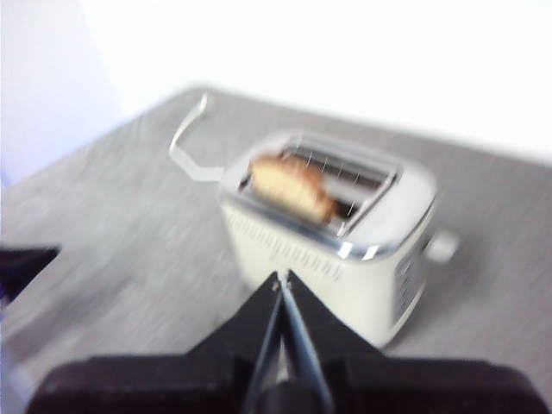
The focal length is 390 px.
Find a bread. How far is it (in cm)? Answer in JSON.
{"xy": [291, 185], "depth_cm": 41.7}
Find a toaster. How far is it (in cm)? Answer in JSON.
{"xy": [357, 259], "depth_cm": 37.5}
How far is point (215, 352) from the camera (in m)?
0.080
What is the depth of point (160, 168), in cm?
87.8
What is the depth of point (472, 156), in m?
0.742
